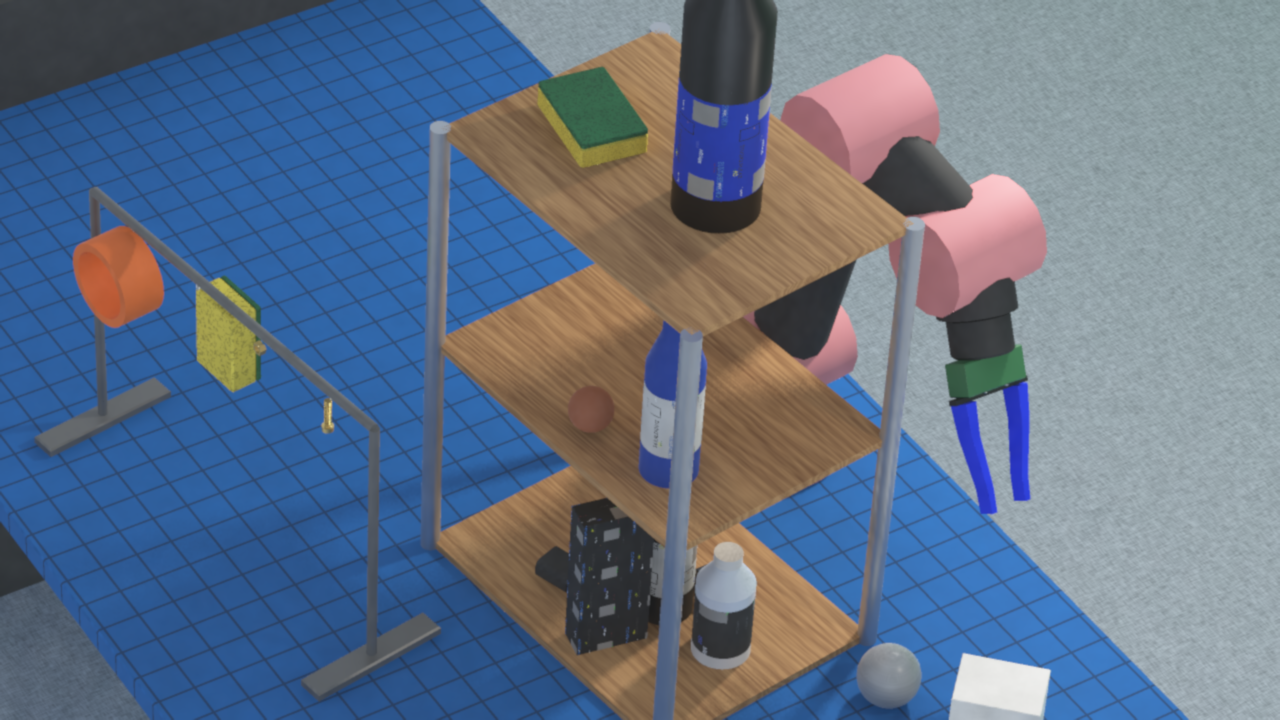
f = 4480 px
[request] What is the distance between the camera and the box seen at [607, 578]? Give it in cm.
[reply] 457
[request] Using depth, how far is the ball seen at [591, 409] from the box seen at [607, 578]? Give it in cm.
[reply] 21
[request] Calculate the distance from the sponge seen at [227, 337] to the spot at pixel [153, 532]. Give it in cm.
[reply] 29
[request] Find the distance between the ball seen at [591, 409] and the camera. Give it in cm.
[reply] 444
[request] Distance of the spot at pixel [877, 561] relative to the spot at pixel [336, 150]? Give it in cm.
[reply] 100
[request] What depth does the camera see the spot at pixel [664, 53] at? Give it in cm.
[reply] 449
